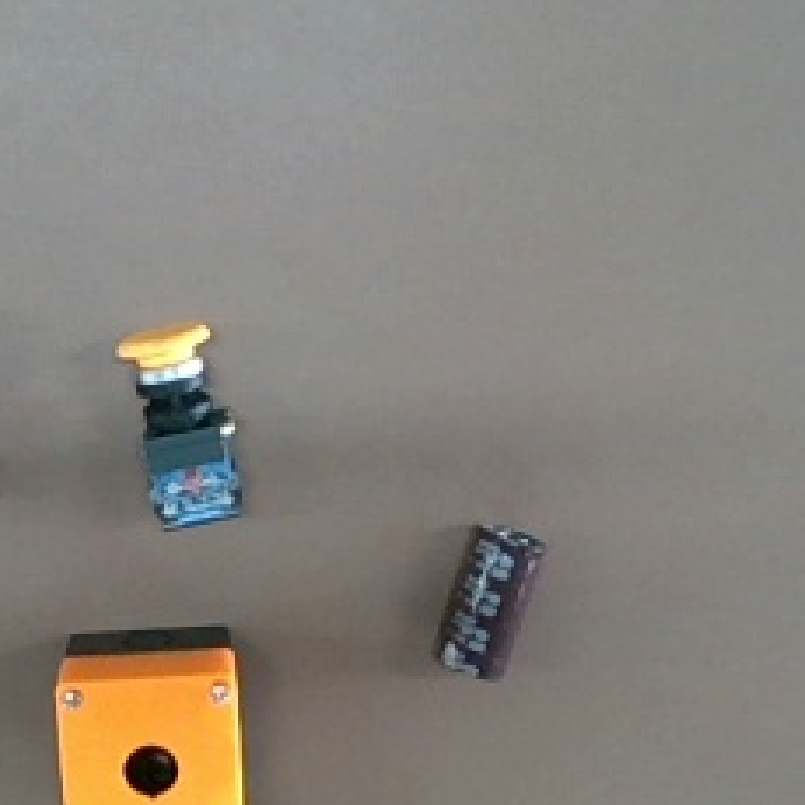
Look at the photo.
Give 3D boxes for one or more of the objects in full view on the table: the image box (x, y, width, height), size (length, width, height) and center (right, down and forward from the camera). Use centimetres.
black cylindrical capacitor: [434, 525, 112, 154]; [6.4, 2.9, 2.6]; [3.5, 8.4, 58.9] cm

